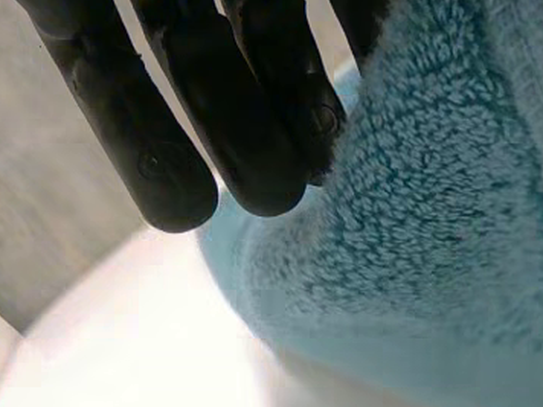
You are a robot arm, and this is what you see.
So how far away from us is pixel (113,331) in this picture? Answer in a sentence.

Pixel (113,331) sits about 15.7 inches away.

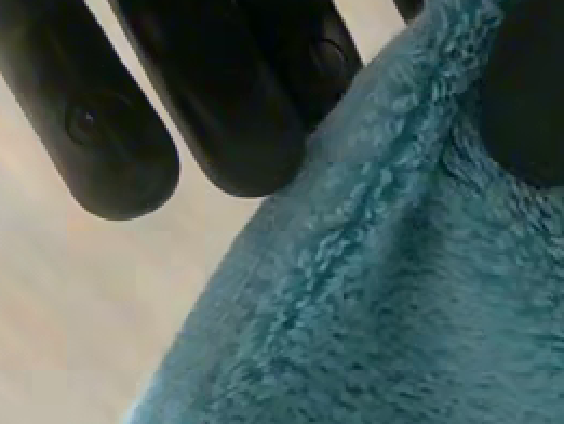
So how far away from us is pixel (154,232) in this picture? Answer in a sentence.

Pixel (154,232) sits about 23.9 inches away.

